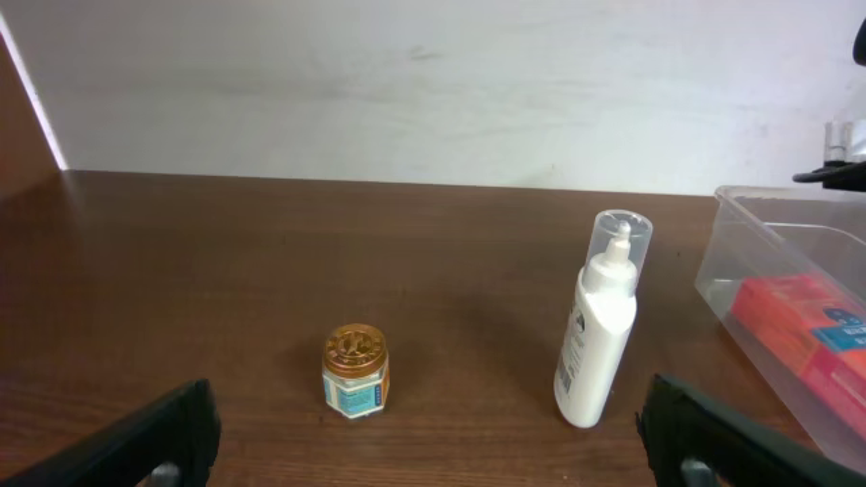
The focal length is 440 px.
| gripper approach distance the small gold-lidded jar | 133 mm |
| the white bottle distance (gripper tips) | 171 mm |
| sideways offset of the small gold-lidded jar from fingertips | Left 47 mm |
